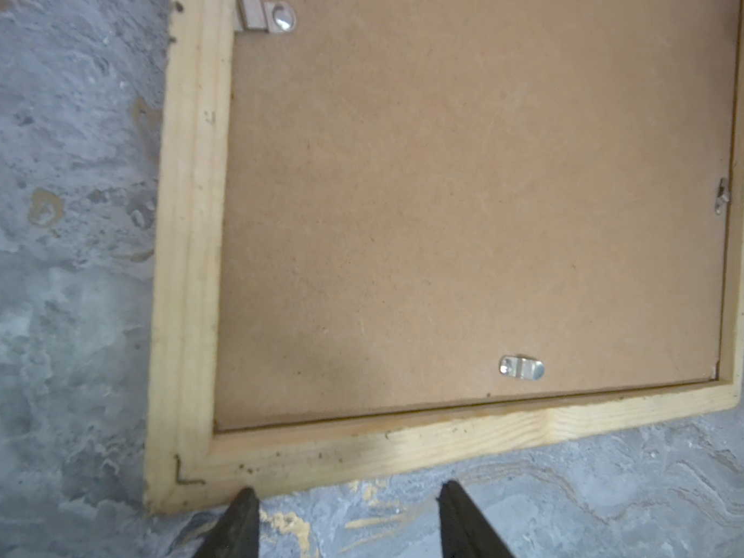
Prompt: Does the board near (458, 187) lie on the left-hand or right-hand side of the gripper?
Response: right

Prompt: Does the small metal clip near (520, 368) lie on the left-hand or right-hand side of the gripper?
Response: right

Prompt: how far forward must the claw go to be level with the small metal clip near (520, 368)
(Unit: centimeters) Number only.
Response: 6.4

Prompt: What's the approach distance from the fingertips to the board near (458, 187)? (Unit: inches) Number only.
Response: 3.1

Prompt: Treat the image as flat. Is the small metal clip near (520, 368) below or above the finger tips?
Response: above

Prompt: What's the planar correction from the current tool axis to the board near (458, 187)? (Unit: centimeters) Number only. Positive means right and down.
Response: 4.3, -6.0

